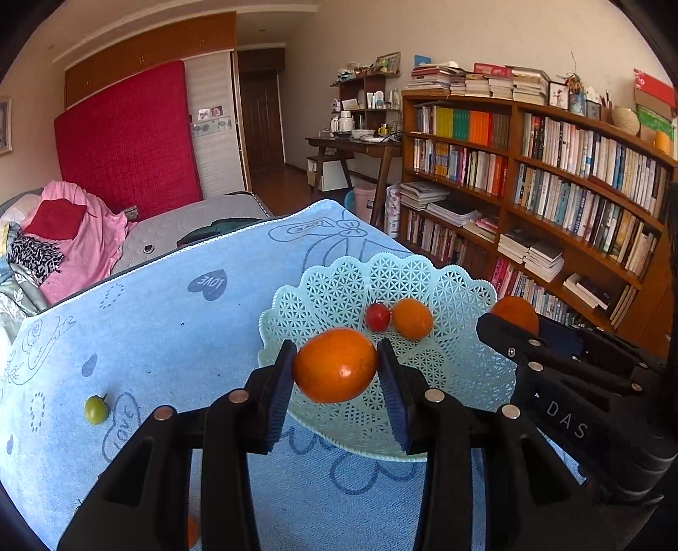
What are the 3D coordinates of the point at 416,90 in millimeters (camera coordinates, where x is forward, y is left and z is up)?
(1212, -485, 1144)

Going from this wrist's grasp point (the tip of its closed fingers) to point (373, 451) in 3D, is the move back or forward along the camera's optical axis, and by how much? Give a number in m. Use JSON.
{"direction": "back", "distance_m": 0.020}

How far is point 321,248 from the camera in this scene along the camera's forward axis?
1.265 feet

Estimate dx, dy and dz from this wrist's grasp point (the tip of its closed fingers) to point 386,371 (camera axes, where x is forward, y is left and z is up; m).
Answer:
(-0.032, -0.020, -0.002)

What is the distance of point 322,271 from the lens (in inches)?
10.24

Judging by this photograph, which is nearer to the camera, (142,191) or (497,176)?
(497,176)

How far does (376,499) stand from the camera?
128 mm

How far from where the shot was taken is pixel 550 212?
865 mm

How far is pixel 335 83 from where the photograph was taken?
2.05m

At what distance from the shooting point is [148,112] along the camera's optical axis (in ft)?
5.80

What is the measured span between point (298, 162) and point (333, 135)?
8.316 feet

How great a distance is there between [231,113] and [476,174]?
2.85 m

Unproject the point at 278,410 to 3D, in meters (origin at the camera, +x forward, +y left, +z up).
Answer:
(0.081, 0.020, -0.045)

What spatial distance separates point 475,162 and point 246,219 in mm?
1208

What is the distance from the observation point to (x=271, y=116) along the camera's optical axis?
14.567 ft

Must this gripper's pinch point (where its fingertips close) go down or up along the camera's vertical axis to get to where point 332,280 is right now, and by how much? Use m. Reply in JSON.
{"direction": "up", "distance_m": 0.034}

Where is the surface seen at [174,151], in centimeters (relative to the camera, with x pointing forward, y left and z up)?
(214.4, 172.0, 136.3)

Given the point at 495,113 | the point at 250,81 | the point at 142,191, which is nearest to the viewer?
the point at 495,113

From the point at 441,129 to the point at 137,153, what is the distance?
2854 millimetres

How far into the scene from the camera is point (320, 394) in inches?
3.91

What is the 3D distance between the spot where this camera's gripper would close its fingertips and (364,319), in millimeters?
136

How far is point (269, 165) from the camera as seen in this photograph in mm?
4780

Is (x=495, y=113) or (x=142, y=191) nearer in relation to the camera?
(x=495, y=113)

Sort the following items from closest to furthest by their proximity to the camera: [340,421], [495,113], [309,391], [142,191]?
[309,391]
[340,421]
[495,113]
[142,191]

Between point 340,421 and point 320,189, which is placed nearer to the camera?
point 340,421

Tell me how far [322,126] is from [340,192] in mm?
1119

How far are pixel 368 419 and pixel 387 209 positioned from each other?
185.5cm
